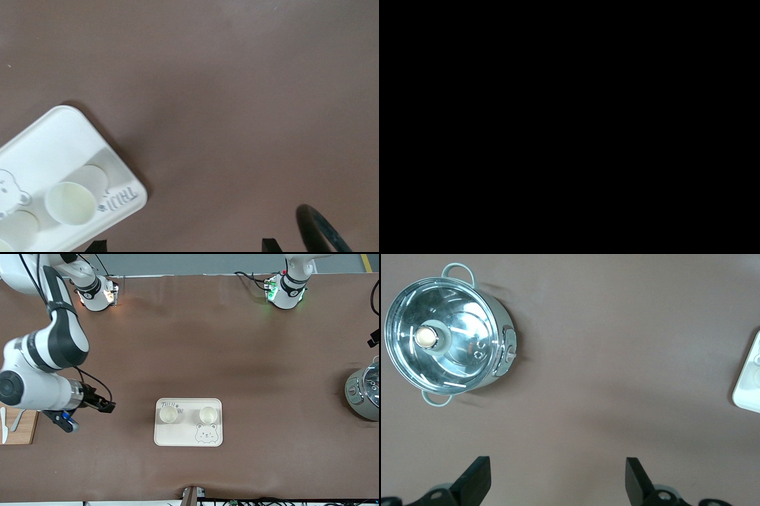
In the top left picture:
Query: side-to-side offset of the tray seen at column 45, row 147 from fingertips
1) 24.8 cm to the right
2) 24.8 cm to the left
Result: 2
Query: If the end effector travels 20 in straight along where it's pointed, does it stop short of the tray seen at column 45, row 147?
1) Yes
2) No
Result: 2
